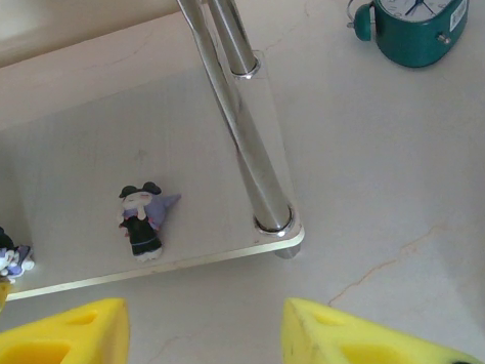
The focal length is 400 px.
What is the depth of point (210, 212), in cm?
32.0
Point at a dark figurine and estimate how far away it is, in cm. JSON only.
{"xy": [143, 210], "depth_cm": 30.0}
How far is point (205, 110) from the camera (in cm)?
37.5
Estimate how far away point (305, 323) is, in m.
0.076
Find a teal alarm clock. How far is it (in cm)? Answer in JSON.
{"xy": [421, 2], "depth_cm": 36.6}
